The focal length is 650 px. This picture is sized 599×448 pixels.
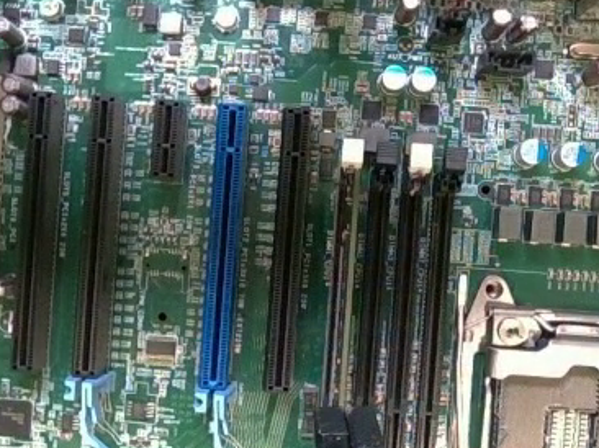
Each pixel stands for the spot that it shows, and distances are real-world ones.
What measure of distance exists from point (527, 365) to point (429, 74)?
0.315ft

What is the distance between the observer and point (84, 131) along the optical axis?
0.21 meters

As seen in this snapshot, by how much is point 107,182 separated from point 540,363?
0.487 feet

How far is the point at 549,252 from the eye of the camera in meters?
0.21

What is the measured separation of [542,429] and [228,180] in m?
0.13

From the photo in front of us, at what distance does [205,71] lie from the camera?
0.21m

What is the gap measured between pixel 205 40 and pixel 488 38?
92mm

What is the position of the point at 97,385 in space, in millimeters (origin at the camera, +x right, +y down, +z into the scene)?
(-63, 51, 199)

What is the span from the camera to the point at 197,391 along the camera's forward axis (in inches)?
7.73

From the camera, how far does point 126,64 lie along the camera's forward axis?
0.21 metres

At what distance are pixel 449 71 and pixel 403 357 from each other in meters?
0.09

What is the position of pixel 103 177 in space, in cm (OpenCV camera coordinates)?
(-6.2, -1.5, 20.3)

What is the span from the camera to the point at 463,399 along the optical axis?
0.670ft

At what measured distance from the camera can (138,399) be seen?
20.9 cm

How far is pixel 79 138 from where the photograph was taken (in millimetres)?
212

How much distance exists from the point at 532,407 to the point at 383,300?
59 mm

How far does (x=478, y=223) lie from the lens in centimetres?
20.9

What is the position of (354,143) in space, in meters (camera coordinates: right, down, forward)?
(0.016, -0.024, 0.192)
